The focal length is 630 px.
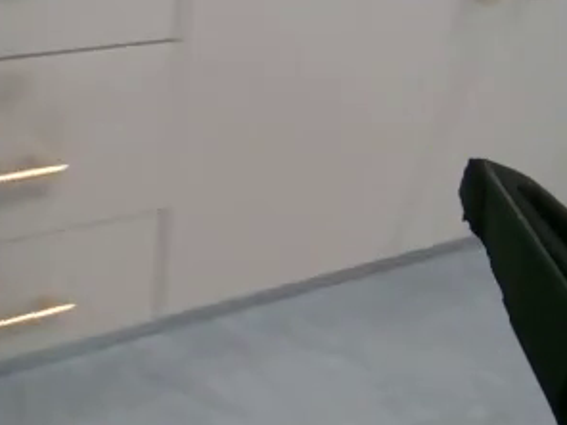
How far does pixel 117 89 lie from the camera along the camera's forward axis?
594 millimetres

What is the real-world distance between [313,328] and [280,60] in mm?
462

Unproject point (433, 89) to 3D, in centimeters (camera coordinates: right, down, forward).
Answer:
(18.9, -16.0, 84.4)

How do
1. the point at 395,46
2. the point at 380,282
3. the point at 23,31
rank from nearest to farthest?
the point at 23,31
the point at 395,46
the point at 380,282

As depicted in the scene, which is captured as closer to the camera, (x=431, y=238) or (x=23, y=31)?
(x=23, y=31)

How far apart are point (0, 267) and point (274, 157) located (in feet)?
1.158

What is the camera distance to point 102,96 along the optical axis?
590 millimetres

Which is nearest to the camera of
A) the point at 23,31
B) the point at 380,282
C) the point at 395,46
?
the point at 23,31

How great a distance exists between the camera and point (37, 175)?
0.606 meters

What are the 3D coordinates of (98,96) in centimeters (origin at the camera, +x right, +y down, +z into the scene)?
(-18.0, -11.3, 58.7)

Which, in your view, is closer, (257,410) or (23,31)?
(23,31)

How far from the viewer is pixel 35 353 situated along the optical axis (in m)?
0.844

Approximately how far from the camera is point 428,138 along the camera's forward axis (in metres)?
0.919

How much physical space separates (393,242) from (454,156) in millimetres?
183

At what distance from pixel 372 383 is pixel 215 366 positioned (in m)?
0.233

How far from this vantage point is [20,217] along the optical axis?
0.646 m

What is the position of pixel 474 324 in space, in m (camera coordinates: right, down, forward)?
(0.301, 0.180, 1.083)

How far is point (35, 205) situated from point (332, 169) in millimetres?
398

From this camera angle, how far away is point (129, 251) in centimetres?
77.7

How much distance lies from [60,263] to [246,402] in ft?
1.100

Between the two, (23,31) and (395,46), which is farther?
(395,46)

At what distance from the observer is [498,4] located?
0.777 metres

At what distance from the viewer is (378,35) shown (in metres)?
0.722
